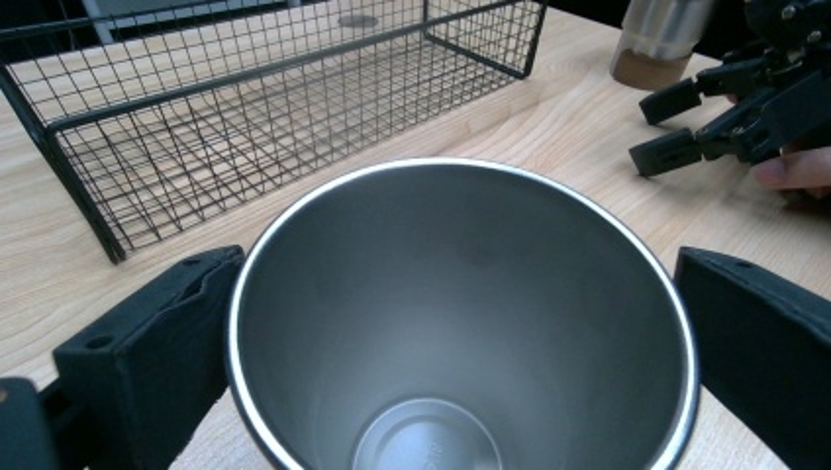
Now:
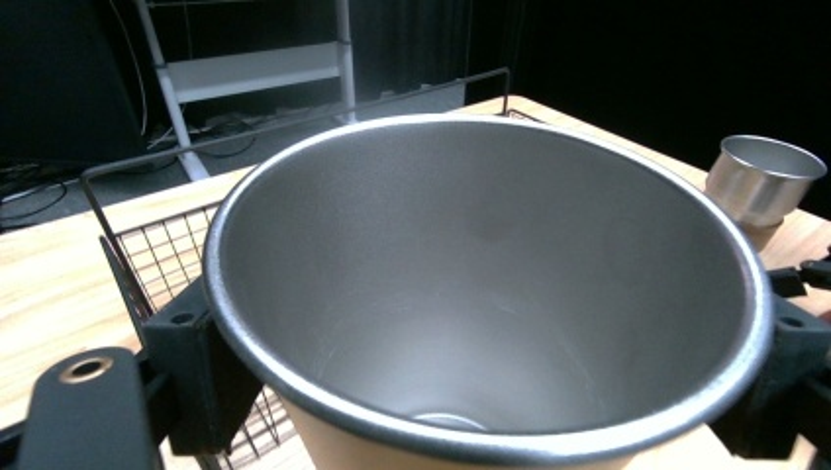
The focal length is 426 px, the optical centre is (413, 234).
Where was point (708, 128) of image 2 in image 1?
hidden
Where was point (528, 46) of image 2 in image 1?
out of view
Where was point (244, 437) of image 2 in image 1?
[147, 227]
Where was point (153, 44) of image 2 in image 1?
out of view
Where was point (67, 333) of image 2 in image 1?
out of view
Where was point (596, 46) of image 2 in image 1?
out of view
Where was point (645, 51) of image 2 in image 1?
out of view
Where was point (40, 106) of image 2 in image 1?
out of view
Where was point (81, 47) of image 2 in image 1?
out of view
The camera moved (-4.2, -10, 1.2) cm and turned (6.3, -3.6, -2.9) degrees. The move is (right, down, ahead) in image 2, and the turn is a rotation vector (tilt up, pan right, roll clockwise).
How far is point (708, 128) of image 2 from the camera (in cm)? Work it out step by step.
In image 1: hidden, so can't triangulate
Estimated depth ~ 106.3 cm
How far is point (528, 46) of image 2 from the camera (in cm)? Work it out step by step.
In image 1: out of view, so can't triangulate
Estimated depth ~ 144.2 cm
